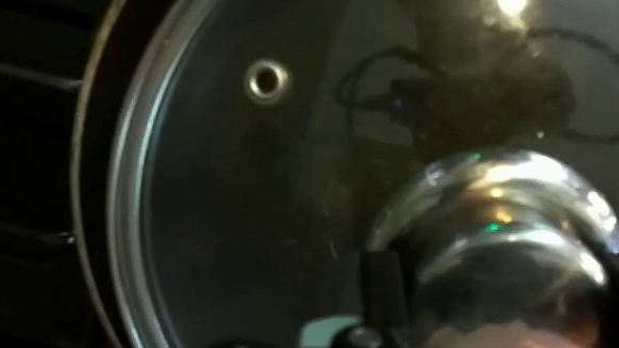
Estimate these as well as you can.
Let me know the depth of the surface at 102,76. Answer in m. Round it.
0.19

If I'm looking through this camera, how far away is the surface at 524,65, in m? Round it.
0.18

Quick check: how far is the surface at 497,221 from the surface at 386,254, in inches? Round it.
1

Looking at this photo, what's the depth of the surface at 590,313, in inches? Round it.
6

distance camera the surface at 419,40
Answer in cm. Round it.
18

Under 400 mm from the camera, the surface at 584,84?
Yes.

